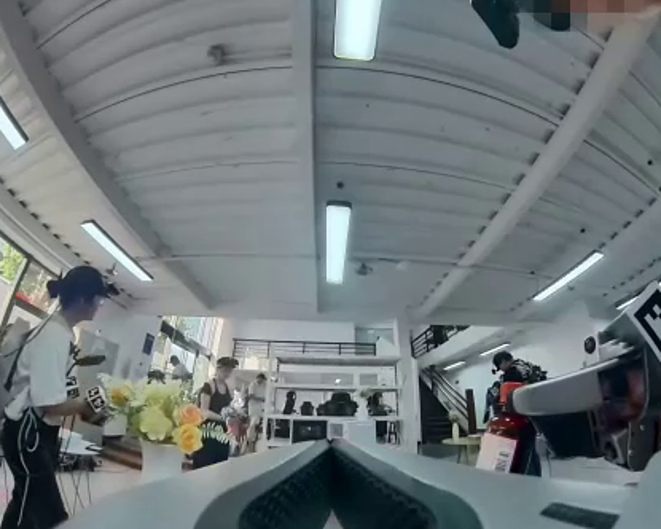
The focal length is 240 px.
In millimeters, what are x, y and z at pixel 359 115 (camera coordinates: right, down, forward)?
(200, -1091, 1672)

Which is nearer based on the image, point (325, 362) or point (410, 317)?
point (325, 362)

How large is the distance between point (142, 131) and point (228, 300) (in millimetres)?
3126

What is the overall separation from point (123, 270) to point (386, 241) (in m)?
4.017

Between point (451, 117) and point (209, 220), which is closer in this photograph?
point (451, 117)

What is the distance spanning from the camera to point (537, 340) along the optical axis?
4230 millimetres

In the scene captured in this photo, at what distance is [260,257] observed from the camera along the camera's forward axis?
118.46 inches

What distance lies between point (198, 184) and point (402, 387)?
3.782m

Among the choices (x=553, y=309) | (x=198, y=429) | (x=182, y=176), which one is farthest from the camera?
(x=553, y=309)

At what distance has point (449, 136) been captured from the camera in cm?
172.7

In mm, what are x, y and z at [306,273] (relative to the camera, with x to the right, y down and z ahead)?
(-335, 118, 3377)

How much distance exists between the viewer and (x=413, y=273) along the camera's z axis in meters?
3.358

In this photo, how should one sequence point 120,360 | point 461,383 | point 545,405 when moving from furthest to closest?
point 461,383 > point 120,360 > point 545,405

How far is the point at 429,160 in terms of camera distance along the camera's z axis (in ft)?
6.300

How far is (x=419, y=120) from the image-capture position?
1.654m

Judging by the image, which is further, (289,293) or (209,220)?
(289,293)

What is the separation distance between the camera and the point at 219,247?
9.669 ft

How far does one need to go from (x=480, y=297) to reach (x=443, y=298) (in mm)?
954

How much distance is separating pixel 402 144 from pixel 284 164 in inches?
37.98

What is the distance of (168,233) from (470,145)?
3259 mm

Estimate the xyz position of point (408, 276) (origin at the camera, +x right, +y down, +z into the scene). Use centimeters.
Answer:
(114.3, 15.4, 344.5)

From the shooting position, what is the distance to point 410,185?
215.1 centimetres

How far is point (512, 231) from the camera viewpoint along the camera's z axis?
2.487 metres
